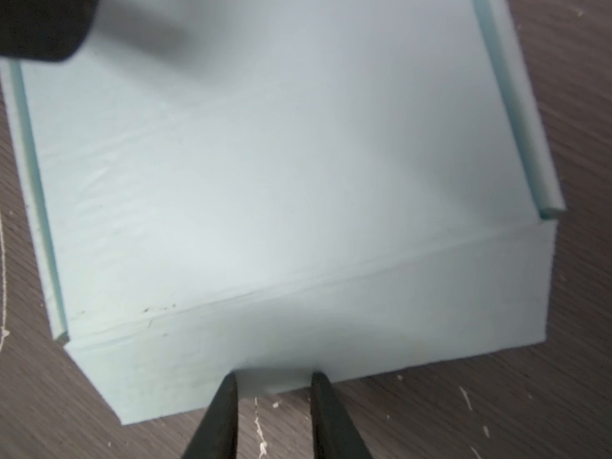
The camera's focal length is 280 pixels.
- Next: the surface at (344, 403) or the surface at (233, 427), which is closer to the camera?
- the surface at (233, 427)
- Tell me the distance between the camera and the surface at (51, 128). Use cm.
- 8.2 centimetres
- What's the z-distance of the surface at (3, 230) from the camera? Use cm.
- 12.8 centimetres
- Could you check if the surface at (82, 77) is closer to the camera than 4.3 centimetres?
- no
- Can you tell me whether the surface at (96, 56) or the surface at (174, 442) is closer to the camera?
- the surface at (96, 56)
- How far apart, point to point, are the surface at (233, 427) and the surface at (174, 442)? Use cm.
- 7.2 centimetres
